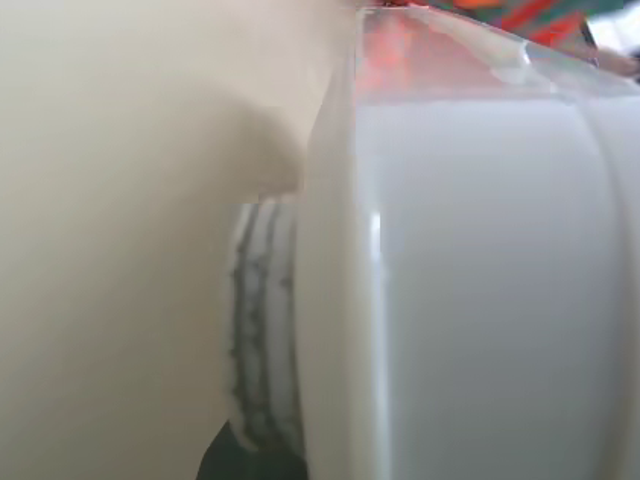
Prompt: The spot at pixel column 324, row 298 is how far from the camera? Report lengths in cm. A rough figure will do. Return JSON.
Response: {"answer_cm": 5}

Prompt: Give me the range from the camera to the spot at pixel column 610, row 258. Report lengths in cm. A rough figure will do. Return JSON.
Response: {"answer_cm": 5}

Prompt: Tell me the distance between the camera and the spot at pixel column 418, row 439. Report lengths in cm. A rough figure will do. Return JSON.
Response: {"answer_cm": 5}

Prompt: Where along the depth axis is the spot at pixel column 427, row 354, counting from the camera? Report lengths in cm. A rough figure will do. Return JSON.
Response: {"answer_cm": 5}

